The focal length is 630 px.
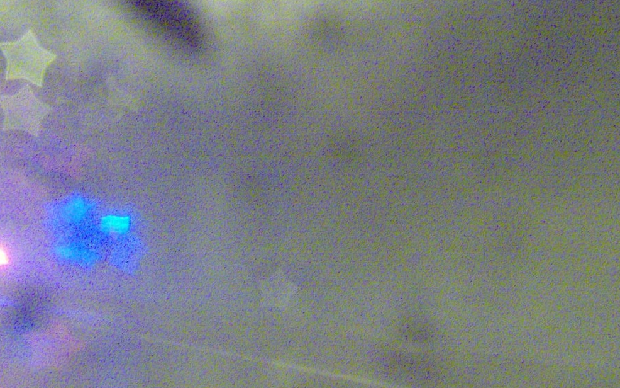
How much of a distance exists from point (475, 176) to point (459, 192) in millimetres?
239

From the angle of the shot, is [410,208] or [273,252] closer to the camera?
[410,208]

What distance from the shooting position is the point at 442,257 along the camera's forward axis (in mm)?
7186

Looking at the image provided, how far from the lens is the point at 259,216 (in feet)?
30.5

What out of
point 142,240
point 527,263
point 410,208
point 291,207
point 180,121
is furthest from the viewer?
point 142,240

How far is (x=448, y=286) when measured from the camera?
7.07 m

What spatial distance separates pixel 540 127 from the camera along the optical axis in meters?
6.53

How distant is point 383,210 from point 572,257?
2.33m

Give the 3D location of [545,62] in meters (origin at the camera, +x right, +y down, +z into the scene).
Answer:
(2.40, -1.30, 6.43)

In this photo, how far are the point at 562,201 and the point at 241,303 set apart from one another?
477cm

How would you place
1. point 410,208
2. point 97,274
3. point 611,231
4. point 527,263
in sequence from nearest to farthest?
point 611,231, point 527,263, point 410,208, point 97,274

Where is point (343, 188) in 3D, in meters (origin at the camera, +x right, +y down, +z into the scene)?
(0.44, -0.06, 8.20)

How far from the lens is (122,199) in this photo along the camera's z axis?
1169 centimetres

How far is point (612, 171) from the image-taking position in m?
6.08

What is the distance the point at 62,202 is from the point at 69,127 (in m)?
1.58

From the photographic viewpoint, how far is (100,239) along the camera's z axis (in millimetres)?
11920

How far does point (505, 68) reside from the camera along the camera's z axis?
22.0 feet

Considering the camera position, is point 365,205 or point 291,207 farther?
point 291,207

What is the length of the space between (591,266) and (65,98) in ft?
34.0

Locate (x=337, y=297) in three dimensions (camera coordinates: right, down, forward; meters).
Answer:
(0.36, 1.30, 8.03)

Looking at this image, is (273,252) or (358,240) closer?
(358,240)

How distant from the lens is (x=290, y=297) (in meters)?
8.65

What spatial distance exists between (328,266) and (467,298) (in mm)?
2050
